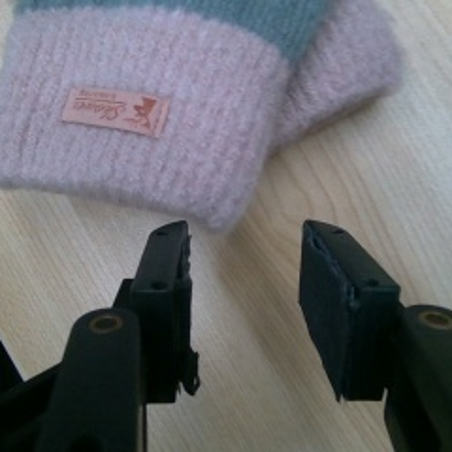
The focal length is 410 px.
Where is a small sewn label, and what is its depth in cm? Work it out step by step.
Position in the image: (115, 112)
Edges: (67, 101), (164, 118)
Span in pixels = sqrt((164 - 67)**2 + (118 - 101)**2) = 98 px
Real span ~ 2.7 cm
Distance from the camera = focal length * real span / span in pixels = 410 * 2.7 / 98 = 11.3 cm
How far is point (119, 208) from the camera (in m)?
0.14
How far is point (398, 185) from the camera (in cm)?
13.1
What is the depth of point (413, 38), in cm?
12.9
